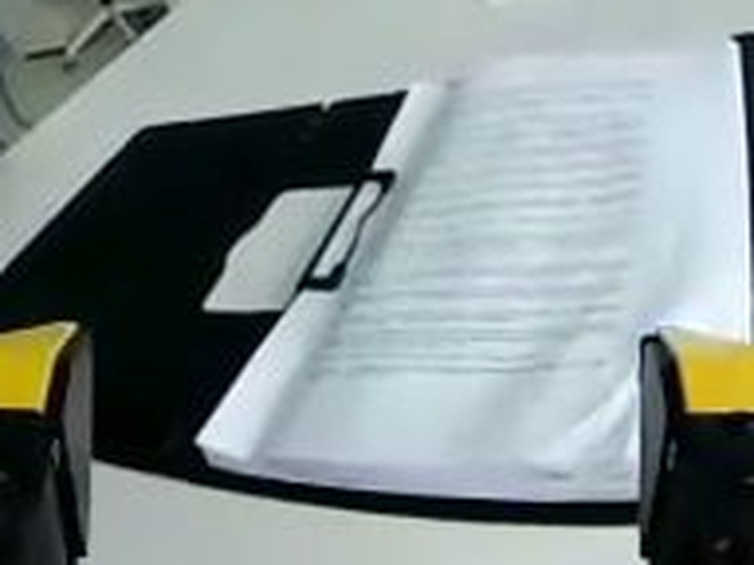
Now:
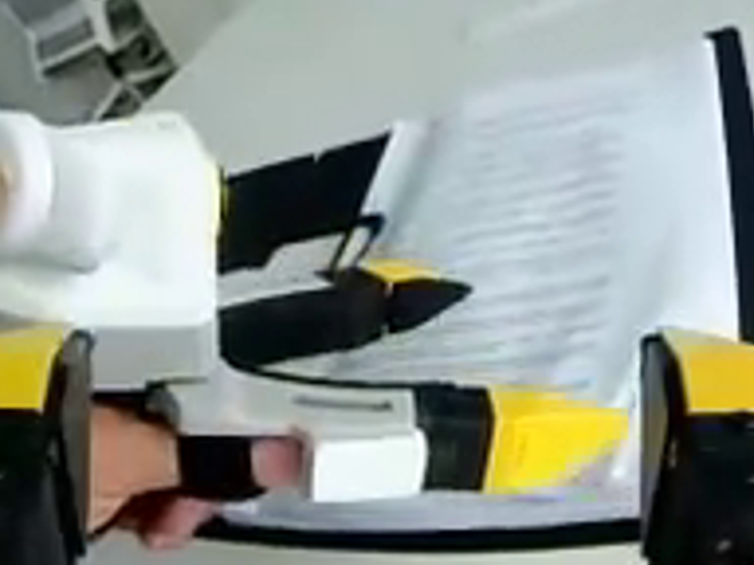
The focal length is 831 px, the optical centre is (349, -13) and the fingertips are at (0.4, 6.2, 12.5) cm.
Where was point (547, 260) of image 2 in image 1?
[567, 237]
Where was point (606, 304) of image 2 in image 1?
[624, 286]
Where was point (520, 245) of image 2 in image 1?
[539, 219]
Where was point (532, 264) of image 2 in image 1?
[550, 240]
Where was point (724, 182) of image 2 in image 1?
[743, 180]
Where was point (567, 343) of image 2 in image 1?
[583, 320]
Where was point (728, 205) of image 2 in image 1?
[746, 203]
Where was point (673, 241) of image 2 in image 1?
[693, 230]
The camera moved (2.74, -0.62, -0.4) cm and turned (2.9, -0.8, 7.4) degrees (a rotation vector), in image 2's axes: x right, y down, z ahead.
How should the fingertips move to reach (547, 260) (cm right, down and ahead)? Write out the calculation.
In image 1: (567, 237)
Lens distortion: large, but it mostly cancels out here
With the camera's turn undone = (567, 237) rotated by (-2.9, 0.8, -7.4) degrees = (617, 253)
Shift in x = 617 - 547 = 70 px
Pixels from centre = 617 - 349 = 268 px
Depth = (focal length * move right - pixels from centre * move ahead) / shift = (831 * 2.74 - 268 * (-0.4)) / 70 = (2276.94 - (-107.2)) / 70 = 2384.14 / 70 = 34.1 cm
Right of the camera ≈ 8.6 cm
Down from the camera ≈ 11.9 cm
From the fingertips = (right, down, depth) - fingertips = (8.6, 11.9, 34.1) - (0.4, 6.2, 12.5) = (8.2, 5.7, 21.6) cm
Between the fingers? no
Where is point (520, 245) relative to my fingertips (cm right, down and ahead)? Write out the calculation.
In image 1: (539, 219)
Lens distortion: large, but it mostly cancels out here
With the camera's turn undone = (539, 219) rotated by (-2.9, 0.8, -7.4) degrees = (586, 238)
Shift in x = 586 - 520 = 66 px
Pixels from centre = 586 - 349 = 237 px
Depth = (focal length * move right - pixels from centre * move ahead) / shift = (831 * 2.74 - 237 * (-0.4)) / 66 = (2276.94 - (-94.8)) / 66 = 2371.74 / 66 = 35.9 cm
Right of the camera ≈ 7.7 cm
Down from the camera ≈ 11.7 cm
From the fingertips = (right, down, depth) - fingertips = (7.7, 11.7, 35.9) - (0.4, 6.2, 12.5) = (7.3, 5.5, 23.4) cm
Between the fingers? no
